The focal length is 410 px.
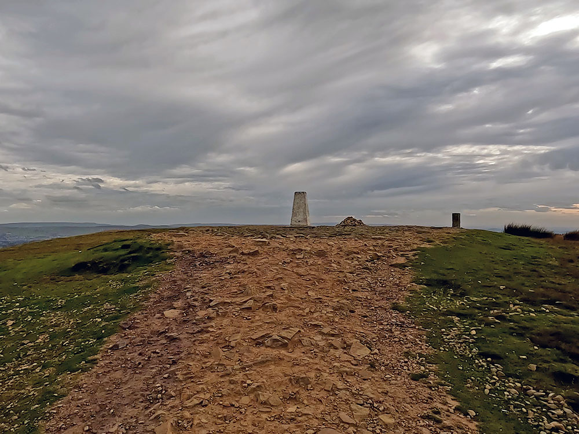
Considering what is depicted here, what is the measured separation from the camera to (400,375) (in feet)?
29.0

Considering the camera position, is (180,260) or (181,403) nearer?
(181,403)

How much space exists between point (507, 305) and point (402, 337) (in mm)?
4101

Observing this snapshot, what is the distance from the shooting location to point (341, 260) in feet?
53.1

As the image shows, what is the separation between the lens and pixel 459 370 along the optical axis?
29.7ft

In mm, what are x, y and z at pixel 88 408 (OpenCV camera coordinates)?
(-4101, 3912, 8281)

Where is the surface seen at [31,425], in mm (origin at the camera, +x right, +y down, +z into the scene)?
(-5089, 4106, 7992)

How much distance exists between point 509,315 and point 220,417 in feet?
28.6

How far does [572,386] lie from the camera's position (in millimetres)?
8250

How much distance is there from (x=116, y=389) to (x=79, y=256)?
13.0m

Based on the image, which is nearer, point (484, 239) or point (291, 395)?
point (291, 395)

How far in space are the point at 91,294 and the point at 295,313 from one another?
8.03m

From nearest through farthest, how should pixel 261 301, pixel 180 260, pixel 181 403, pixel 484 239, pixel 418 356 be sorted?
pixel 181 403 → pixel 418 356 → pixel 261 301 → pixel 180 260 → pixel 484 239

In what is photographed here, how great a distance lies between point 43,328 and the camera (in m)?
12.6

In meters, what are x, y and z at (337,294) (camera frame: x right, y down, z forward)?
(1.56, 2.52, 13.09)

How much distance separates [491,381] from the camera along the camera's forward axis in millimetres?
8586

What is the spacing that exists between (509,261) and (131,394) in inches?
600

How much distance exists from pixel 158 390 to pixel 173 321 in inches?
129

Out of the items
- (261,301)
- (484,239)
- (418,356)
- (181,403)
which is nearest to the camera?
(181,403)

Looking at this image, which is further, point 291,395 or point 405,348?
point 405,348

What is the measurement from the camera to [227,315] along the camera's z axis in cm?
1145

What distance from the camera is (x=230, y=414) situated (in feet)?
24.4

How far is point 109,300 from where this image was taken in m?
13.8
